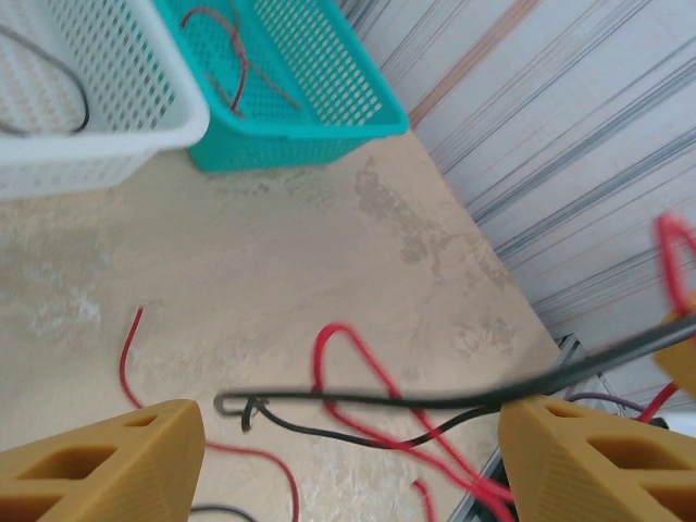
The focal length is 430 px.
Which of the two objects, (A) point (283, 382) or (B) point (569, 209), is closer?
(A) point (283, 382)

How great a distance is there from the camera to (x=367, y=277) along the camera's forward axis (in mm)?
485

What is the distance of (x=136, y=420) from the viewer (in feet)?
0.264

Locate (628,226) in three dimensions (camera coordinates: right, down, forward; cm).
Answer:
(42.3, -4.7, 62.4)

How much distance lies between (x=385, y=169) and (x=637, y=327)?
18.20 inches

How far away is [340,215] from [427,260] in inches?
5.61

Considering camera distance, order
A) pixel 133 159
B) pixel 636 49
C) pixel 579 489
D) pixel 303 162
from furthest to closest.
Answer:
pixel 636 49 → pixel 303 162 → pixel 133 159 → pixel 579 489

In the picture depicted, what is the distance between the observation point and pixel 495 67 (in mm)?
685

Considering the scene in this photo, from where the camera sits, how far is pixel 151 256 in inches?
13.66

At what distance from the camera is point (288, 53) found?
22.78 inches

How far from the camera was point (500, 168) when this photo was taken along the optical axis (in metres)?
0.719

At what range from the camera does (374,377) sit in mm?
422

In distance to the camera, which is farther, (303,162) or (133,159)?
(303,162)

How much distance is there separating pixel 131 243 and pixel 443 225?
17.30 inches

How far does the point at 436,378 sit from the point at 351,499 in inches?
6.76

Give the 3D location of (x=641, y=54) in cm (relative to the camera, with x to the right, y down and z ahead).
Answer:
(40.1, -27.4, 56.5)

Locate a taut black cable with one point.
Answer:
[435, 401]

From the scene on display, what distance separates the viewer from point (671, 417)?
37.5 centimetres
